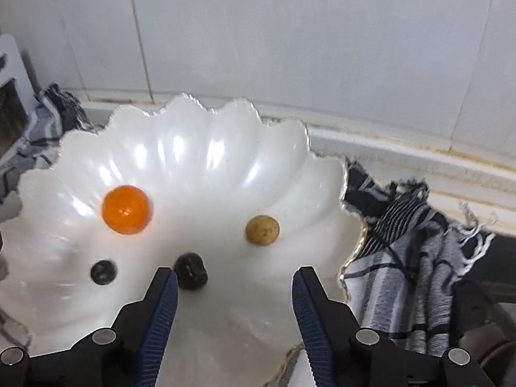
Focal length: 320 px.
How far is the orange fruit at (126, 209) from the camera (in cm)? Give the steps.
True size ≈ 4.2 cm
Edge pixels: (126, 185), (126, 234)
Apparent size = 234 - 185 = 49 px
Distance from the camera = focal length * true size / apparent size = 320 * 4.2 / 49 = 27.4 cm
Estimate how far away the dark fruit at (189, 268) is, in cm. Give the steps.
True size ≈ 2.9 cm
Edge pixels: (184, 253), (196, 289)
Apparent size = sqrt((196 - 184)^2 + (289 - 253)^2) = 38 px
Distance from the camera = focal length * true size / apparent size = 320 * 2.9 / 38 = 24.4 cm
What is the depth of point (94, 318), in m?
0.219
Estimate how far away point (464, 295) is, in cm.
17.1
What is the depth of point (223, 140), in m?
0.318
